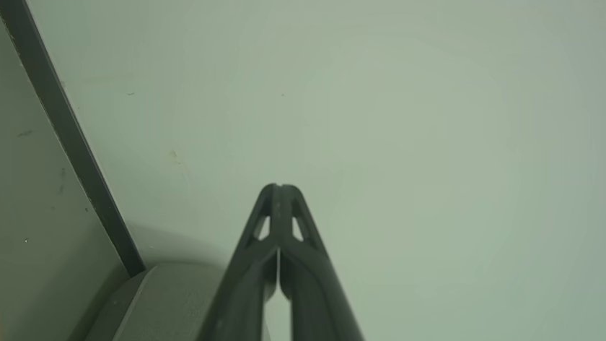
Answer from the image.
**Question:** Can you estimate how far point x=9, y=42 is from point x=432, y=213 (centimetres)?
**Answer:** 78.5 centimetres.

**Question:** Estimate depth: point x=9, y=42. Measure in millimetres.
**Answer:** 508 millimetres.

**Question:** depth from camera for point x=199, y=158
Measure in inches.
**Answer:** 24.8 inches.

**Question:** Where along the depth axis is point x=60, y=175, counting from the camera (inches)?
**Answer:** 24.1 inches.

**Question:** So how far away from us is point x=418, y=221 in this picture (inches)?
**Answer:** 27.2 inches.

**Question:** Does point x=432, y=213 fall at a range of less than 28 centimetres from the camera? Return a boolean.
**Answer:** False

